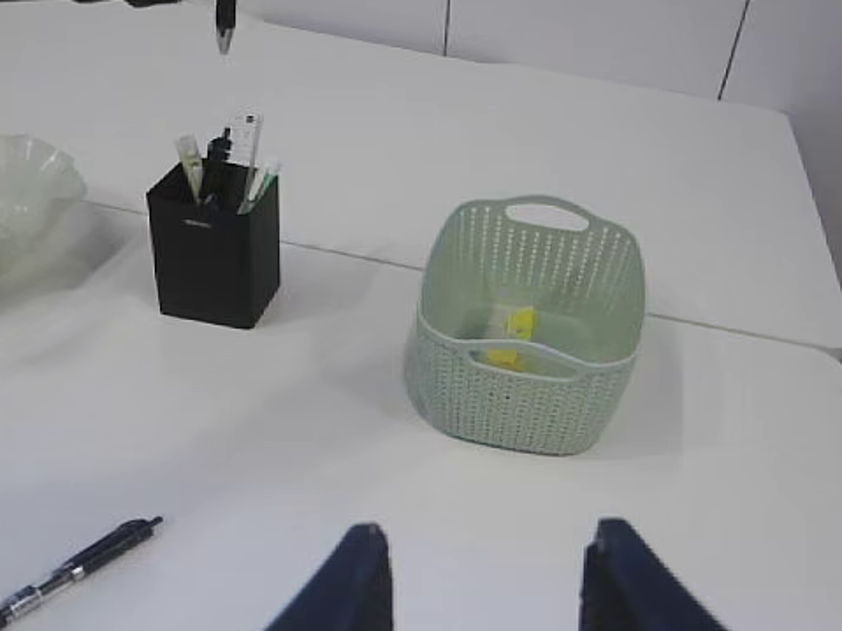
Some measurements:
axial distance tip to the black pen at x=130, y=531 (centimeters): 31.8
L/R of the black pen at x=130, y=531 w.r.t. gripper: left
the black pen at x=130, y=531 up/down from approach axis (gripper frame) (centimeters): 21.9 down
